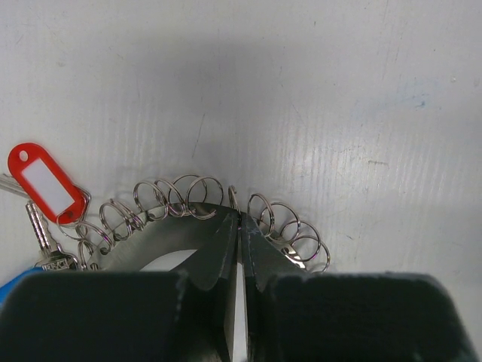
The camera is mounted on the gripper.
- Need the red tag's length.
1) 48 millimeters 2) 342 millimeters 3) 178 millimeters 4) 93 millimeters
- 1
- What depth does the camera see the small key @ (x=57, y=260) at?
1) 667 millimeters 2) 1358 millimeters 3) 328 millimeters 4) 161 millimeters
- 4
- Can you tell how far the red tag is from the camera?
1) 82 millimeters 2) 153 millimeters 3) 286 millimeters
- 2
